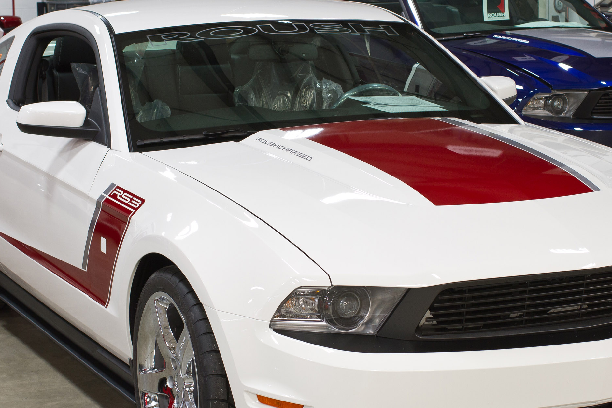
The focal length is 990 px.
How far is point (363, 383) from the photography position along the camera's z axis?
6.83 ft

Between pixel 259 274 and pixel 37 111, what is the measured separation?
110cm

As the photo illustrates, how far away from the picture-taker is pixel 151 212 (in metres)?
2.56

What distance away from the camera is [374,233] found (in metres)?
2.24

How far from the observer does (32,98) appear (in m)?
3.75

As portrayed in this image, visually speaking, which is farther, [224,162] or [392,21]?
[392,21]

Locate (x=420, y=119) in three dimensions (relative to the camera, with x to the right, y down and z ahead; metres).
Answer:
(0.37, -0.27, 3.20)

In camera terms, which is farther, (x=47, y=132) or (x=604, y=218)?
(x=47, y=132)

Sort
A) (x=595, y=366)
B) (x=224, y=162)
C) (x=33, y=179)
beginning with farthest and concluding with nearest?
(x=33, y=179), (x=224, y=162), (x=595, y=366)

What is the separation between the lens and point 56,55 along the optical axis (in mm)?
3818

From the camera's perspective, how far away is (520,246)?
221 centimetres

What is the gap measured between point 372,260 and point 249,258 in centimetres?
28

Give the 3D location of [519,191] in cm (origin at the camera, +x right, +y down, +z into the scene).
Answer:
(53, -3, 245)

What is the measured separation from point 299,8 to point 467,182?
52.4 inches

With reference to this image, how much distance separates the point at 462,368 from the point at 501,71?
393 cm

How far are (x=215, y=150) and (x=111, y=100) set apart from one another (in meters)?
0.39

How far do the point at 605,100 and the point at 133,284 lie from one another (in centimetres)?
366

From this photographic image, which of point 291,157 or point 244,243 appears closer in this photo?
point 244,243

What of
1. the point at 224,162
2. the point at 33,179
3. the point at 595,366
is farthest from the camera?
the point at 33,179

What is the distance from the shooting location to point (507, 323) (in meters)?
2.21

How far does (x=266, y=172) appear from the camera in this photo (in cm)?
260

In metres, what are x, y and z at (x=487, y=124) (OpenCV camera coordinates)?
(0.61, -0.27, 3.32)

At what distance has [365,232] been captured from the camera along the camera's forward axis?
224cm
